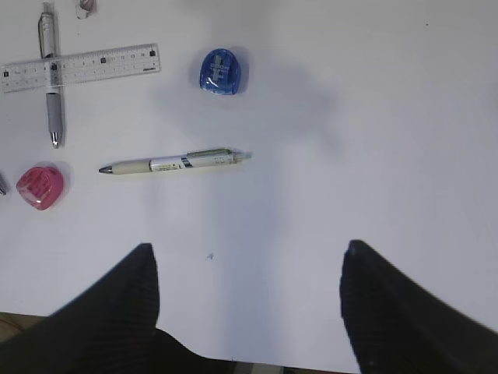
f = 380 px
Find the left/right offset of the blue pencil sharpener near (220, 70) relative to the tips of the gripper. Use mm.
Compared with the fingertips, the blue pencil sharpener near (220, 70) sits off to the side by 19 mm left.

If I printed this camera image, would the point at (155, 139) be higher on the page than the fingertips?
Yes.

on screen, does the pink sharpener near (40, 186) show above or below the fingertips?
The pink sharpener near (40, 186) appears above the fingertips in the image.

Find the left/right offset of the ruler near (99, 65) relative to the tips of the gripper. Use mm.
Compared with the fingertips, the ruler near (99, 65) sits off to the side by 144 mm left.

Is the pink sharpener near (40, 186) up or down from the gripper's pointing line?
For pointing at the pink sharpener near (40, 186), the required vertical shift in the gripper's own frame is down.

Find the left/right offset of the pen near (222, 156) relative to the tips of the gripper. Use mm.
Compared with the fingertips, the pen near (222, 156) sits off to the side by 19 mm left.

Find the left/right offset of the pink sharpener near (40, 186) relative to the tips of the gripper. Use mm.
Compared with the fingertips, the pink sharpener near (40, 186) sits off to the side by 198 mm left.

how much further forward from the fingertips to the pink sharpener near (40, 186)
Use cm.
The approach-axis offset between the TCP and the pink sharpener near (40, 186) is 24 cm.

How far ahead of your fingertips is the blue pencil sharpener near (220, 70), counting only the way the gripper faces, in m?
Moving straight along its axis, the tool tip reaches the level of the blue pencil sharpener near (220, 70) after 0.26 m.

